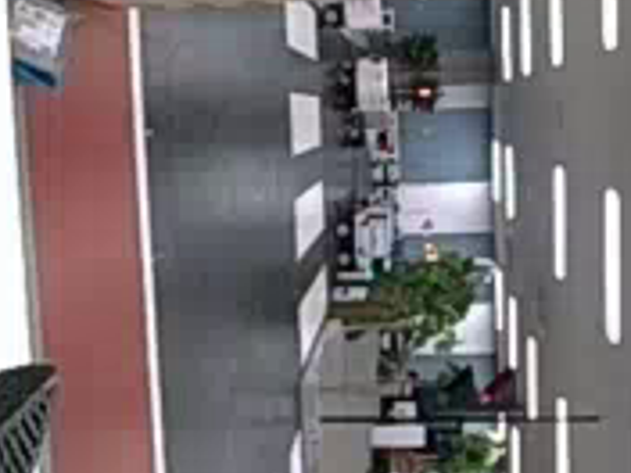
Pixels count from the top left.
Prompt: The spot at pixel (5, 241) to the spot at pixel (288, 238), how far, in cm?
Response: 588.7

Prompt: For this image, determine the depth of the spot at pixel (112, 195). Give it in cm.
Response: 288.2

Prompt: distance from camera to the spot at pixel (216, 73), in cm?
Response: 430.3

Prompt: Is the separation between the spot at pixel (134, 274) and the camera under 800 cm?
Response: Yes

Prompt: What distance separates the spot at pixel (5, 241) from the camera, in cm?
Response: 54.0

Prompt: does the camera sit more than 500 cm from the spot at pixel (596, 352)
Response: Yes

